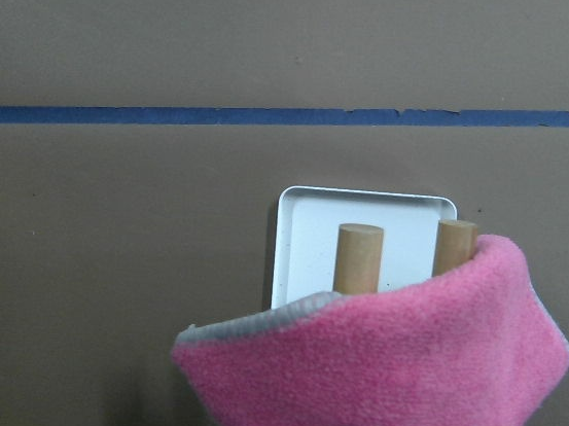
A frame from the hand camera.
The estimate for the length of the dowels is 2.3 centimeters.
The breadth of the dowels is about 1.5 centimeters.
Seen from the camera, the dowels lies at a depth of 15.2 centimeters.
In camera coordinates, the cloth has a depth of 15.4 centimeters.
